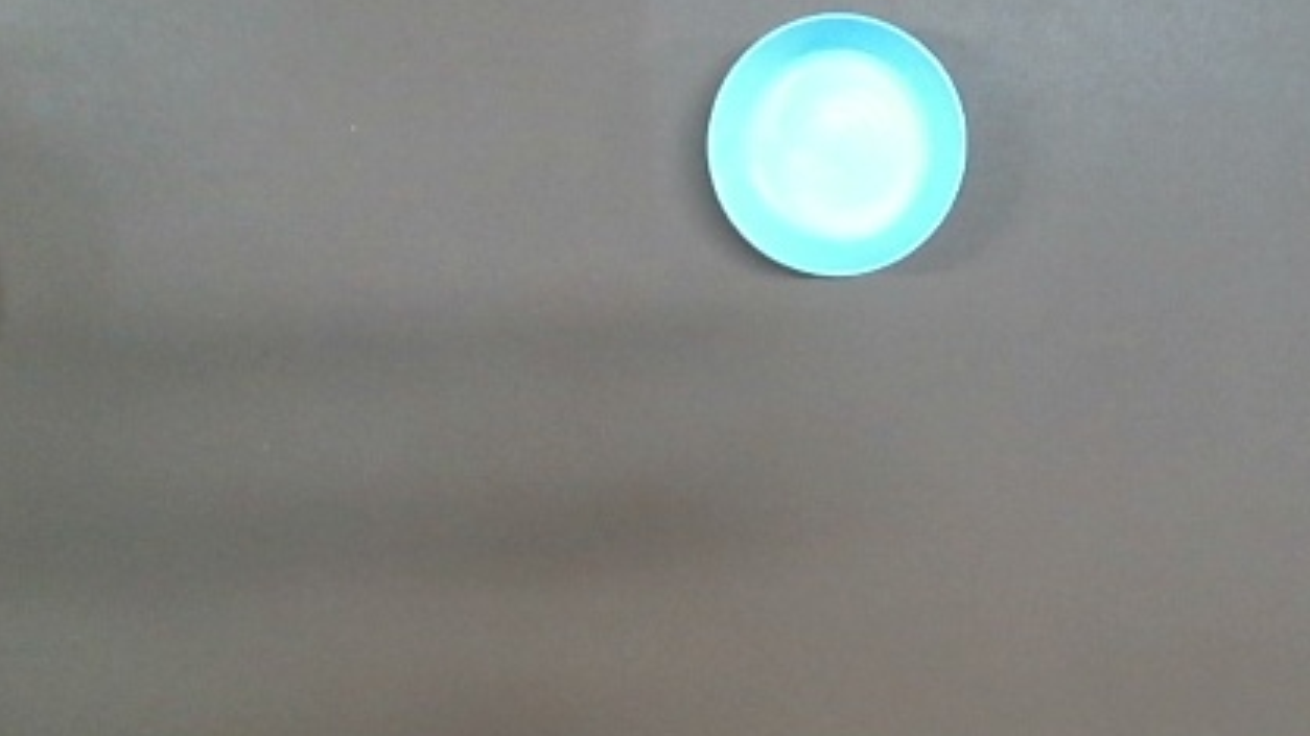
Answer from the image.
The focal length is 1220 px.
Prompt: need width of the blue bowl
Response: About 122 mm

